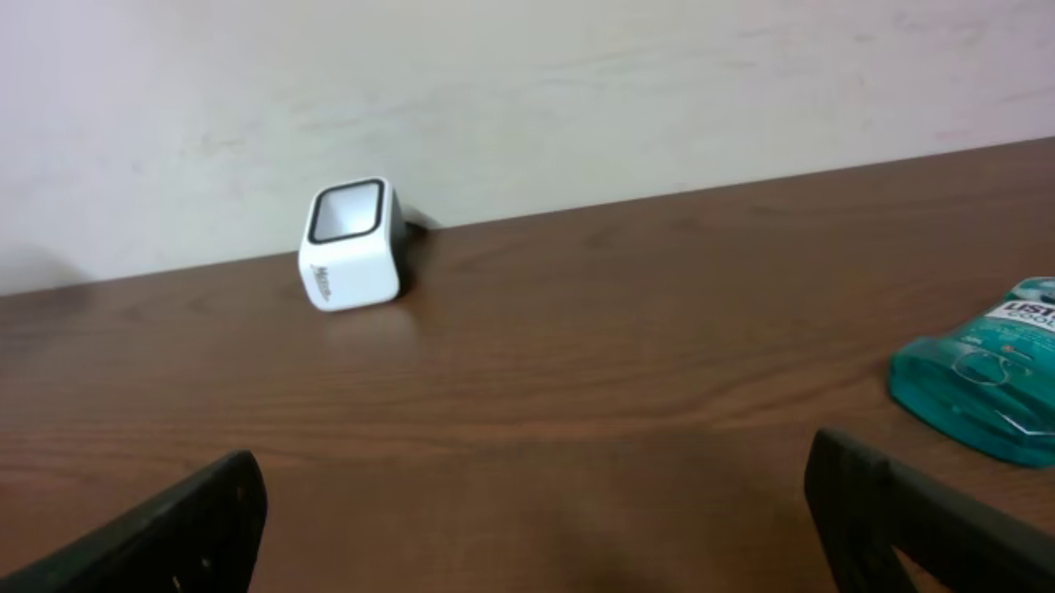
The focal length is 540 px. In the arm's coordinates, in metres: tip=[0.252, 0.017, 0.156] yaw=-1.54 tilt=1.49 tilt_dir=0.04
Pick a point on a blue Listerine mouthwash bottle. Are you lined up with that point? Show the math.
Blue Listerine mouthwash bottle: at (973, 378)
Going straight down, the gripper lands: below the picture
Offset right in the picture: about 0.200 m
Offset up in the picture: about 0.143 m
Picture right, in the arm's axes = (cos(yaw), sin(yaw)) = (cos(-1.54), sin(-1.54)) = (0.031, -1.000)
Picture up, in the arm's axes = (-sin(yaw), cos(yaw)) = (1.000, 0.031)
Move = offset right * picture right + offset up * picture up = 0.200 * (0.031, -1.000) + 0.143 * (1.000, 0.031) = (0.149, -0.196) m
Target = tip + move = (0.252, 0.017) + (0.149, -0.196) = (0.401, -0.179) m
Distance to move = sqrt(0.149^2 + (-0.196)^2) = 0.246 m
Lined up (within 0.02 m)? 0.246 >= 0.02, so no
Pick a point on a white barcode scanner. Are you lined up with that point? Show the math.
White barcode scanner: at (353, 246)
Going straight down, the gripper lands: below the picture
Offset right in the picture: about -0.163 m
Offset up in the picture: about 0.349 m
Picture right, in the arm's axes = (cos(yaw), sin(yaw)) = (cos(-1.54), sin(-1.54)) = (0.031, -1.000)
Picture up, in the arm's axes = (-sin(yaw), cos(yaw)) = (1.000, 0.031)
Move = offset right * picture right + offset up * picture up = -0.163 * (0.031, -1.000) + 0.349 * (1.000, 0.031) = (0.344, 0.174) m
Target = tip + move = (0.252, 0.017) + (0.344, 0.174) = (0.596, 0.191) m
Distance to move = sqrt(0.344^2 + 0.174^2) = 0.386 m
Lined up (within 0.02 m)? 0.386 >= 0.02, so no
